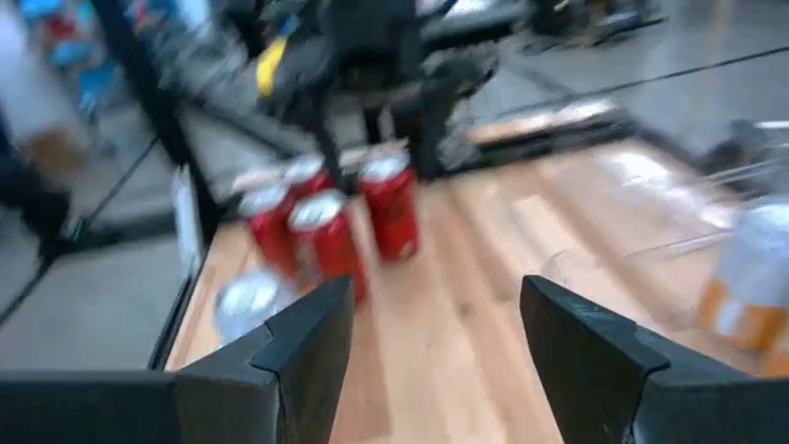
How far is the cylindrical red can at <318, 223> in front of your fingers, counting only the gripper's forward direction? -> 27.2 centimeters
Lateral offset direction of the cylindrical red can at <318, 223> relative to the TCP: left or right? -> left
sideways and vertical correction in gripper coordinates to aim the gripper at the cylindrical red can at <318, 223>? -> 9.1 centimeters to the left, 8.1 centimeters down
